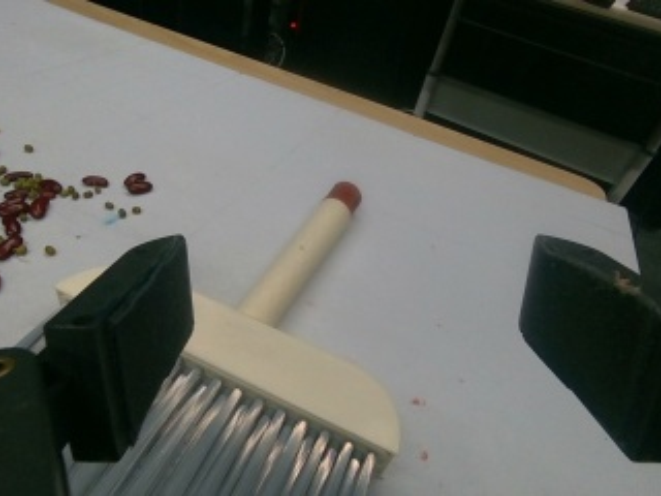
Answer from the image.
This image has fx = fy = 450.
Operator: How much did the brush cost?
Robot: The photo doesn't show the brush's price, so I can't tell.
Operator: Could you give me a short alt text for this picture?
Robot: A cream-coloured brush lies on a pale tabletop between two dark gripper fingers, with red and green beans scattered to the left.
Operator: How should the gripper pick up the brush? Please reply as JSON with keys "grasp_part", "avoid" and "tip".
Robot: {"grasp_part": "the cream handle", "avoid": "the bristles", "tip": "close the jaws across the handle and lift gently"}
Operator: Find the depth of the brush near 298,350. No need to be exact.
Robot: approximately 19 cm
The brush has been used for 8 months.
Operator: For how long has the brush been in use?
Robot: 8 months
